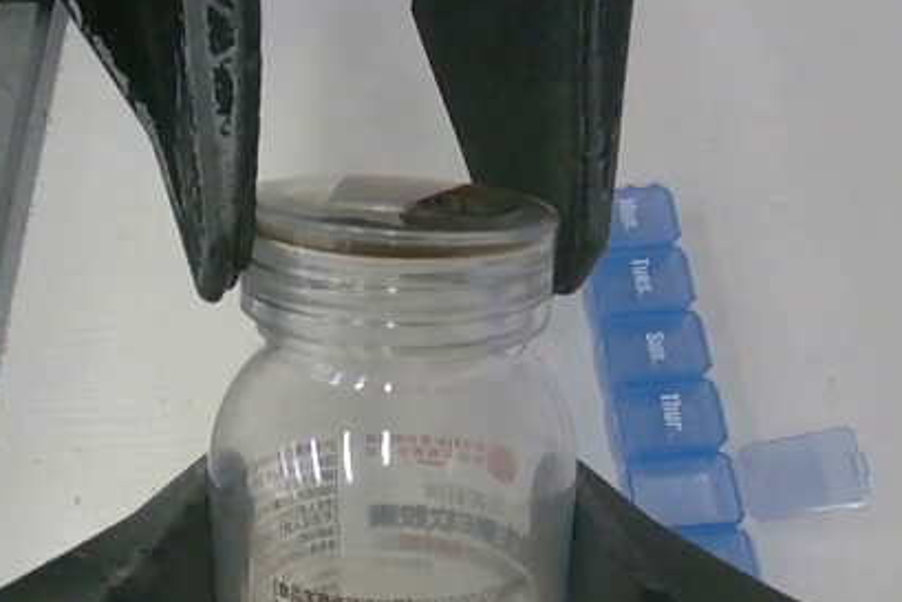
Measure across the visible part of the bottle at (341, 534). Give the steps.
True size: about 4.7 cm
Edge pixels: (215, 534), (567, 534)
Apparent size = 567 - 215 = 352 px
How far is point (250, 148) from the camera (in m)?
0.096
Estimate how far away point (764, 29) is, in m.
0.411
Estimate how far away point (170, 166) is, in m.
0.109
